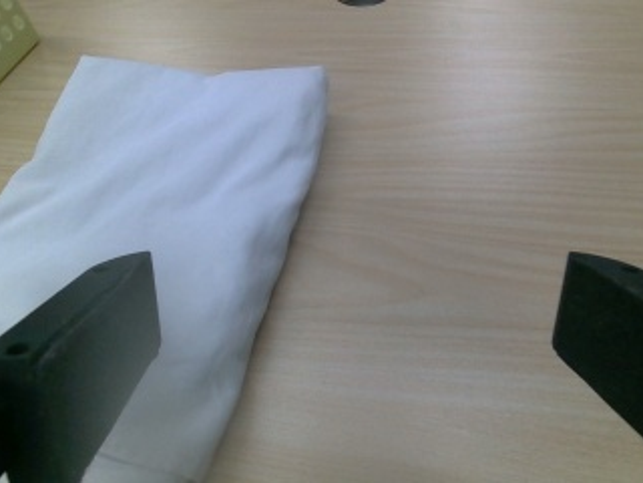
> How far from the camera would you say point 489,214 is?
0.228 m
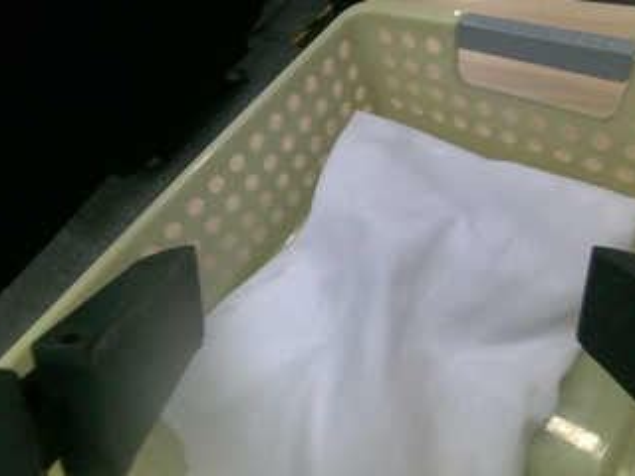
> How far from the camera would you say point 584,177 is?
0.210 m
